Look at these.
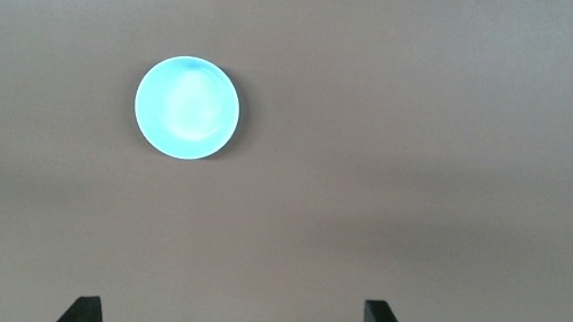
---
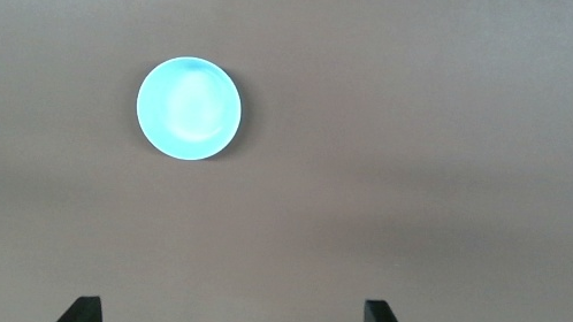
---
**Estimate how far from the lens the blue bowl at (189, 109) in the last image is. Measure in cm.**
55.3 centimeters

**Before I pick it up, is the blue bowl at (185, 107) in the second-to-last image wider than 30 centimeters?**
no

